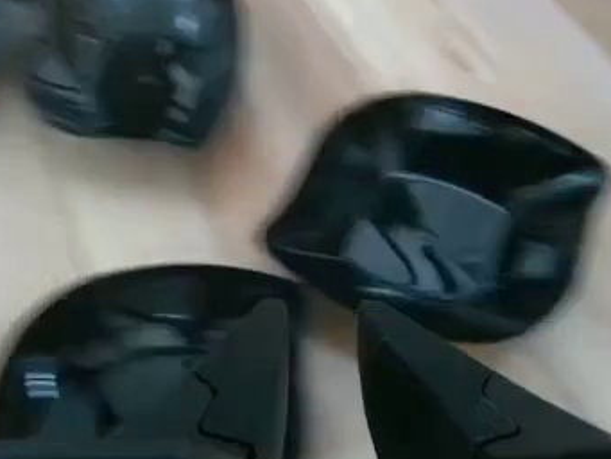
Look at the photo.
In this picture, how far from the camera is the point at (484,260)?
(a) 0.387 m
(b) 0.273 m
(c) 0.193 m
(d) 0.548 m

c

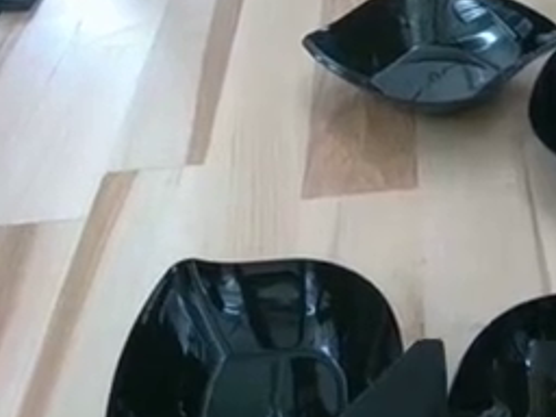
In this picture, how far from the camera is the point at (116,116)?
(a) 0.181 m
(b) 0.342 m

b

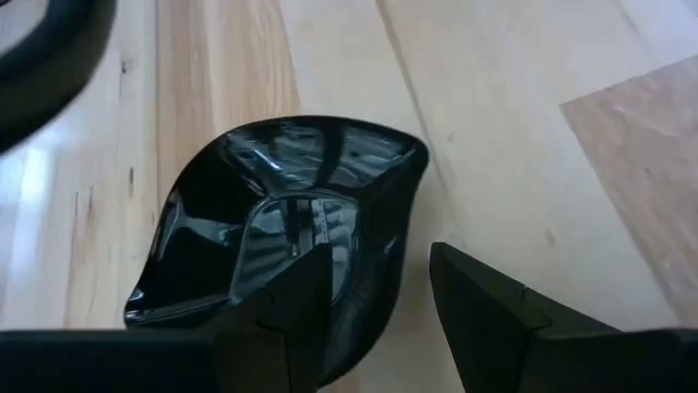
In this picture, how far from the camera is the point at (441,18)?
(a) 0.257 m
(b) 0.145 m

b

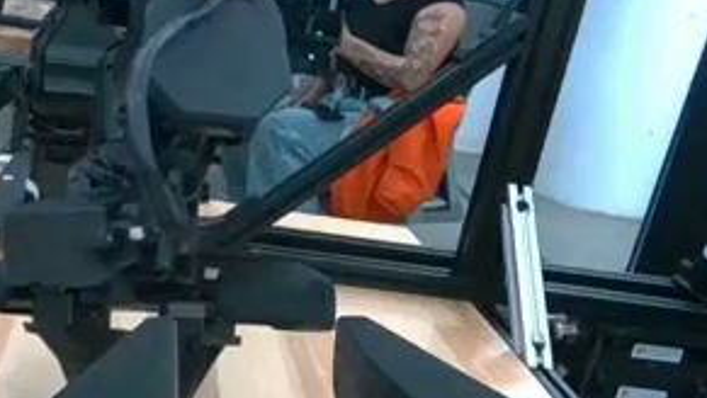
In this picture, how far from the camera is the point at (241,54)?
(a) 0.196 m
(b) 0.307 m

b

